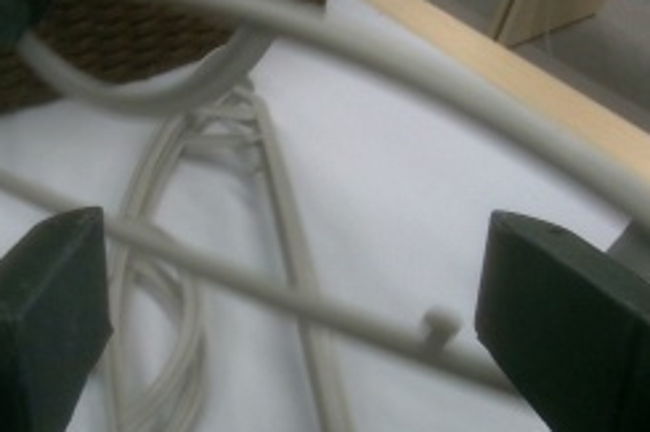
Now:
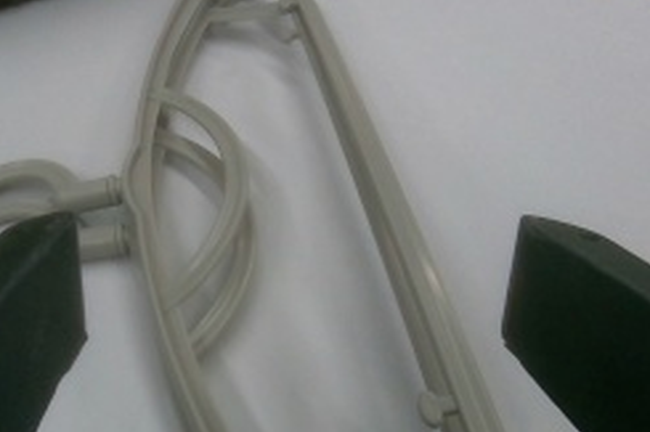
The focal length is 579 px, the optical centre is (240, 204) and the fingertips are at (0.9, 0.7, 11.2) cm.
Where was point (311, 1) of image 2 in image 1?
[274, 137]
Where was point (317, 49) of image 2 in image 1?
[272, 182]
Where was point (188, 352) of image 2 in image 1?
out of view
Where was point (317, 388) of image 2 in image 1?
out of view
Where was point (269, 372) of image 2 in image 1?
out of view
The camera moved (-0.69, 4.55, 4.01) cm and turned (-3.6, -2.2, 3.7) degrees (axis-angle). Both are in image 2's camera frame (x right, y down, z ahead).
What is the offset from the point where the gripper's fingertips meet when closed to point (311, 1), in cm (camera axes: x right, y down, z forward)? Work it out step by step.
In image 1: (274, 137)
Lens distortion: small
Corrected for the turn = (274, 137) rotated by (3.6, 2.2, -3.7) degrees = (291, 97)
Shift in y = 97 − 1 = 96 px
Pixels from centre = 97 − 204 = -107 px
Depth = (focal length × move down − pixels from centre × move ahead) / shift = (579 × 4.55 − (-107) × 4.01) / 96 = (2634.45 − (-429.07)) / 96 = 3063.52 / 96 = 31.9 cm
Right of the camera = (x − centre x) × depth / focal length = (311 − 240) × 31.9 / 579 = 3.9 cm
Down from the camera = (y − centre y) × depth / focal length = (1 − 204) × 31.9 / 579 = -11.2 cm
From the fingertips = (right, down, depth) − fingertips = (3.9, -11.2, 31.9) − (0.9, 0.7, 11.2) = (3.0, -11.9, 20.7) cm
Between the fingers? no
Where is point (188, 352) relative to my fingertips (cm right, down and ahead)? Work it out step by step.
In image 1: out of view, so can't triangulate
Depth ≈ 20.3 cm
Right of the camera = (x − centre x) × depth / focal length = (188 − 240) × 20.3 / 579 = -1.8 cm
Down from the camera = (y − centre y) × depth / focal length = (352 − 204) × 20.3 / 579 = 5.2 cm
From the fingertips = (right, down, depth) − fingertips = (-1.8, 5.2, 20.3) − (0.9, 0.7, 11.2) = (-2.7, 4.5, 9.1) cm
Between the fingers? no
